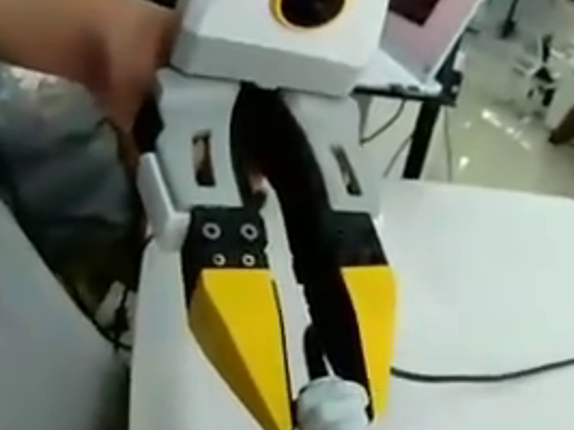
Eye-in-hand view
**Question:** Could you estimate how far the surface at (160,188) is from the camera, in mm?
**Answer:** ~146 millimetres

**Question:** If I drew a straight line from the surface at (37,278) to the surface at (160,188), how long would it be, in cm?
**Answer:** ~19.8 centimetres

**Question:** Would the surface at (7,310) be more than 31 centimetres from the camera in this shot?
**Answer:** No

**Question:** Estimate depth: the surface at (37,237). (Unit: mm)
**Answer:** ~643 millimetres

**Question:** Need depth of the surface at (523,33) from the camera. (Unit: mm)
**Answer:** ~4723 millimetres

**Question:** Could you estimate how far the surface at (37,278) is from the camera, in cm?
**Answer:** ~28.3 centimetres

